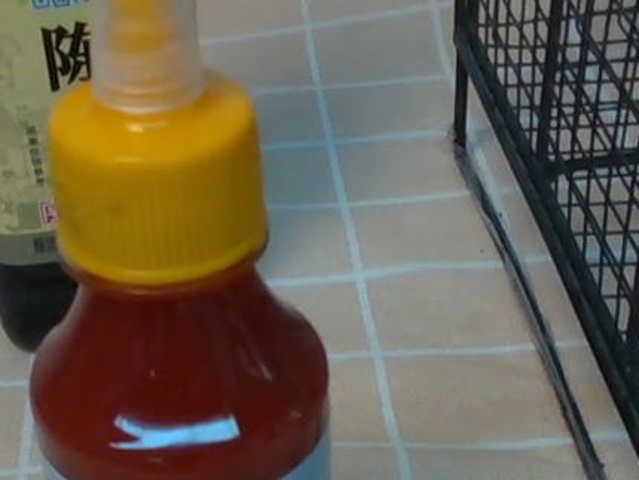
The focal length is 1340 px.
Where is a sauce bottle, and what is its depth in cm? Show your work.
Pixel: (183, 455)
Opposite edges: (38, 350), (281, 300)
Apparent size = √((281 - 38)² + (350 - 300)²) = 248 px
True size ≈ 3.9 cm
Depth = focal length · true size / apparent size = 1340 · 3.9 / 248 = 21.1 cm
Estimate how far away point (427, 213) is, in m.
0.428
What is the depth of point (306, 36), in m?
0.523
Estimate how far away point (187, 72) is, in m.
0.182
